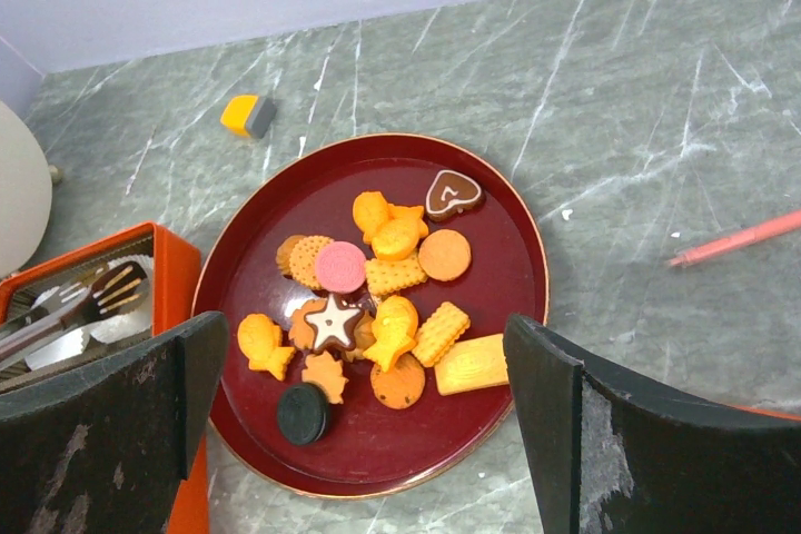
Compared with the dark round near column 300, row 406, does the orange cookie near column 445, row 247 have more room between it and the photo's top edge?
No.
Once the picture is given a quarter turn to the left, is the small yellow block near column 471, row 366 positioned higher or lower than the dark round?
Higher.
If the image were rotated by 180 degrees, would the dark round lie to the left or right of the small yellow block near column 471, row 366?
Right.
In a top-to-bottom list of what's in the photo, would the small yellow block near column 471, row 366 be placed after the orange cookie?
Yes.
